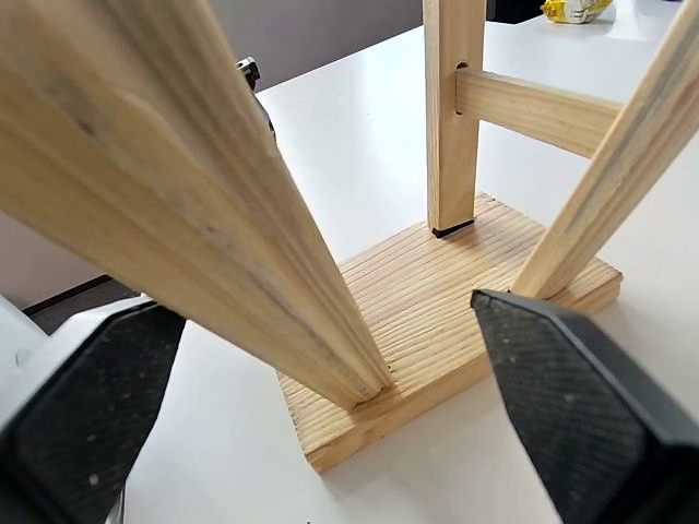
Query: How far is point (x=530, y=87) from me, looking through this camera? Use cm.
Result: ~17cm
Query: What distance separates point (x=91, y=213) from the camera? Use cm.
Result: ~6cm
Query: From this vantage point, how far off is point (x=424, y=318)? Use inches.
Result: ~9in
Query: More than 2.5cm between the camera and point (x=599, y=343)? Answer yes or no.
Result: Yes
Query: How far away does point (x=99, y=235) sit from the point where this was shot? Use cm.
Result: ~6cm
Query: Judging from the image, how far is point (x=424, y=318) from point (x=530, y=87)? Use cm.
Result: ~14cm
